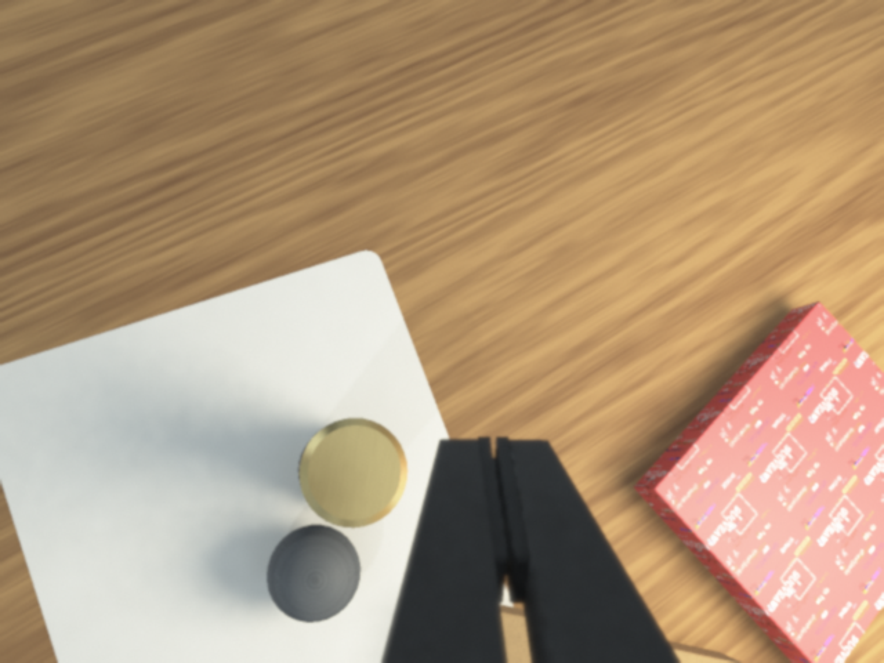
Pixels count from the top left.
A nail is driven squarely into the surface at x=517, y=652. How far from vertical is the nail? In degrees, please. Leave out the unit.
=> 0
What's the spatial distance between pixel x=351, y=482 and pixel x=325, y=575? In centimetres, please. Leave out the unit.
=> 9.5
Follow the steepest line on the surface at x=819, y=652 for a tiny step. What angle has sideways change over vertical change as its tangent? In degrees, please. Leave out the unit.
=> 90
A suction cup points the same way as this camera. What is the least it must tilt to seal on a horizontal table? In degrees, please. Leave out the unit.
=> 16
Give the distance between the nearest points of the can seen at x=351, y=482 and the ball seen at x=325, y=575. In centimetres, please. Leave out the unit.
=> 0.9
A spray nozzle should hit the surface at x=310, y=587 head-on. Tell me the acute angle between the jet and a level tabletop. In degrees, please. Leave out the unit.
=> 80
